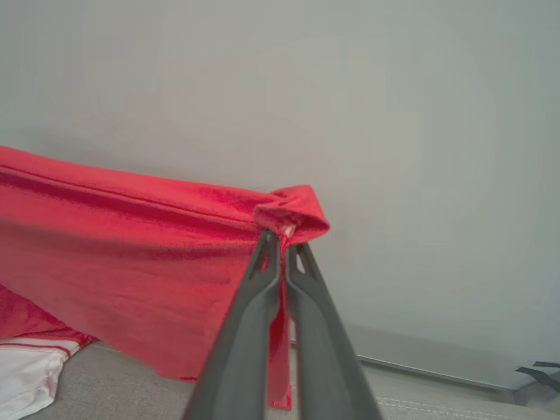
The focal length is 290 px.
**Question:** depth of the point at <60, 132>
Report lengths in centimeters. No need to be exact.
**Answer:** 29

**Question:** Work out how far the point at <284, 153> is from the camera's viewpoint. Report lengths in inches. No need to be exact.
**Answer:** 11

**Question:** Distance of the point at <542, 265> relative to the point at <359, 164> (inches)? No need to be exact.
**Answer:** 10

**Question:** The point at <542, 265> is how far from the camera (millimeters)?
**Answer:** 330

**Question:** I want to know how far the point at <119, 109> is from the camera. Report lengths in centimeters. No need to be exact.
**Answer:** 27

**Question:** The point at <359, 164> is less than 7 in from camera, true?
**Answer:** no

